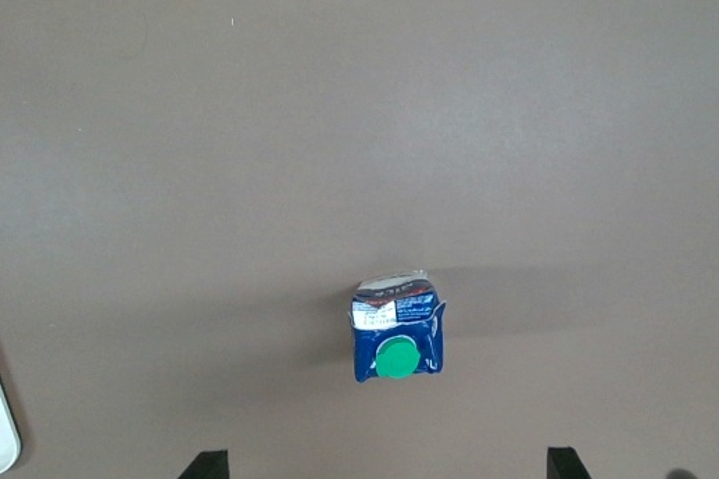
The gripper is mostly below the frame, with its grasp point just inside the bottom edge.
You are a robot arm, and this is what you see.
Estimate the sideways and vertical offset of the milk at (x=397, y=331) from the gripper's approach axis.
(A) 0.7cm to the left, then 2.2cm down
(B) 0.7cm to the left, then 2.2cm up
(A)
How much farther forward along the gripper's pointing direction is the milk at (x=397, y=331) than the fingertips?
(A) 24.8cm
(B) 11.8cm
(A)
